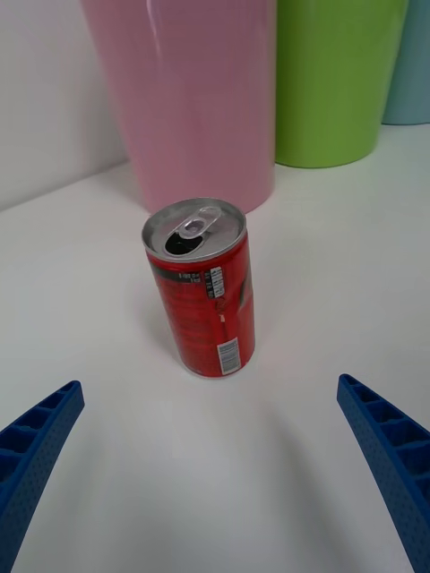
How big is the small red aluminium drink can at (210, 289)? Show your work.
True span ≈ 10.5 cm
Edge pixels: (186, 201), (233, 370)
Apparent span = √((233 - 186)² + (370 - 201)²) = 175 px
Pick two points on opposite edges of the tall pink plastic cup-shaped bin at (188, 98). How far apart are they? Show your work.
True span ≈ 14.1 cm
Edge pixels: (116, 105), (274, 105)
Apparent span = 274 - 116 = 158 px
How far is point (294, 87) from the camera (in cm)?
35.3
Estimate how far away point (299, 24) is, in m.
0.314
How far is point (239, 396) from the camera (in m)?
0.208
